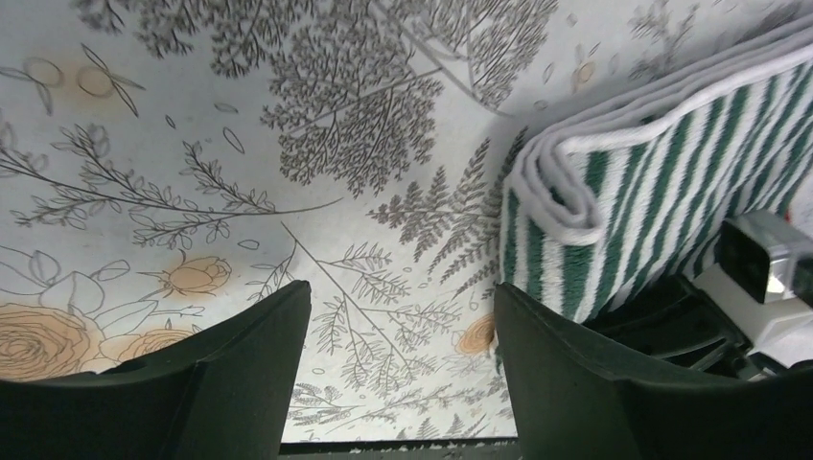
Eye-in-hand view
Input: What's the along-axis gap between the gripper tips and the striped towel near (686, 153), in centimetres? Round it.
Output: 6 cm from the fingertips.
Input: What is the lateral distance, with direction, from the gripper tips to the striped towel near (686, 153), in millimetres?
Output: 126 mm right.
